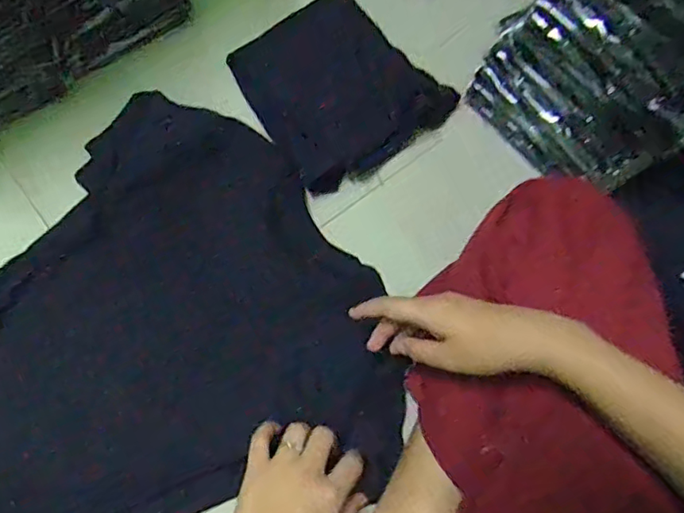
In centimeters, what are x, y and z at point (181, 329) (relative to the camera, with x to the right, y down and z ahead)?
(-16.3, 7.4, 54.3)

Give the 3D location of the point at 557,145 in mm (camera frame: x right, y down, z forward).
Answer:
(209, -108, 582)

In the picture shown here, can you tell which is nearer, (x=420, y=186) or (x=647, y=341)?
(x=647, y=341)

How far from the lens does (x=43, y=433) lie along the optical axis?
47.8 centimetres

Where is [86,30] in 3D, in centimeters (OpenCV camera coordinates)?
(-26.2, -23.0, 55.0)

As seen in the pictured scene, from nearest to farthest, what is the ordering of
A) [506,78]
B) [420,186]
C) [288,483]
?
[288,483], [506,78], [420,186]

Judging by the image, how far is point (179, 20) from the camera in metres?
0.60

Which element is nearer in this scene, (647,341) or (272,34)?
(647,341)

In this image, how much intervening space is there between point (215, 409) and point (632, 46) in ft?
1.53

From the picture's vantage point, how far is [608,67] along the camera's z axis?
48.2 centimetres

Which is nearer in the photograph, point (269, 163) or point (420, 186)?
point (269, 163)

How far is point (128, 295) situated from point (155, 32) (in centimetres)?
28.7

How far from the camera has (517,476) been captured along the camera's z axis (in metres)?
0.41

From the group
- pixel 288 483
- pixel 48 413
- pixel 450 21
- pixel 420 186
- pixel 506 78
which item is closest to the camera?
pixel 288 483

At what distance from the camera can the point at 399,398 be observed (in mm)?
522

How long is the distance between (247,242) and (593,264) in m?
0.30

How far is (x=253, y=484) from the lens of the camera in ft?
1.36

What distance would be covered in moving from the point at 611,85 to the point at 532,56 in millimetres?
78

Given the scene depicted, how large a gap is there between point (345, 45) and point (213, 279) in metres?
0.31

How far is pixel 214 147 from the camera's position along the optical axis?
556mm

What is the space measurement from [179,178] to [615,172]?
1.360 feet

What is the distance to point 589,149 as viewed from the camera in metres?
0.55

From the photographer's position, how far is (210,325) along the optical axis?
0.55m
